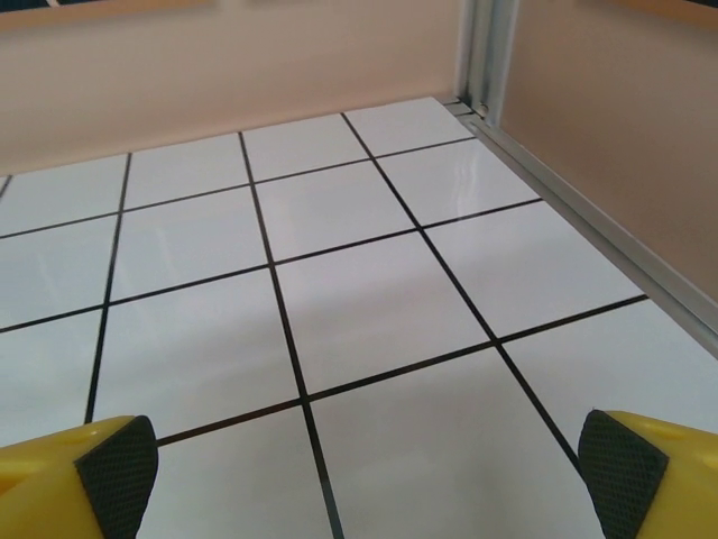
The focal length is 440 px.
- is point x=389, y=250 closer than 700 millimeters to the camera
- Yes.
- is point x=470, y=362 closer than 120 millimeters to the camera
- No.
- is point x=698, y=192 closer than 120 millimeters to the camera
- No.
